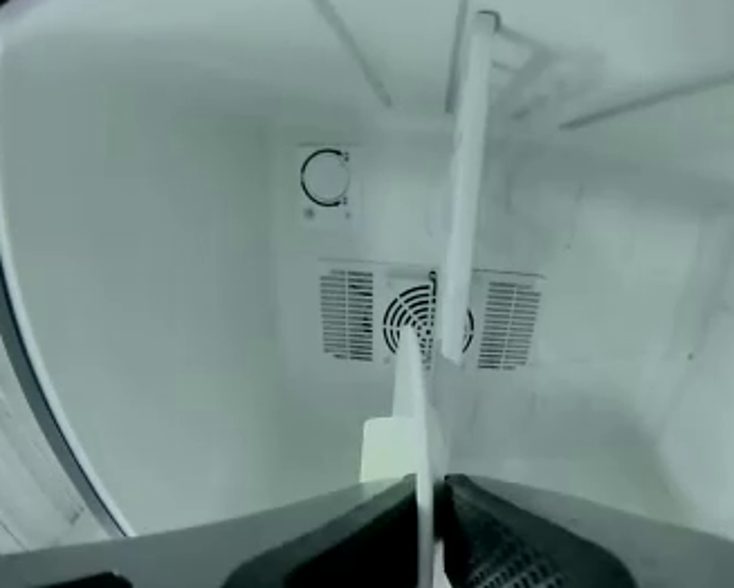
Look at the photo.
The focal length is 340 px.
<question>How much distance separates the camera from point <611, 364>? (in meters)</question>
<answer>roughly 0.293 m</answer>
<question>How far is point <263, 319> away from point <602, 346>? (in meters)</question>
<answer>roughly 0.334 m</answer>
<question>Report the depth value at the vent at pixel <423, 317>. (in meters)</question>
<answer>roughly 0.315 m</answer>
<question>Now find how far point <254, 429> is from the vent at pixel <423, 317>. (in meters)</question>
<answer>roughly 0.190 m</answer>
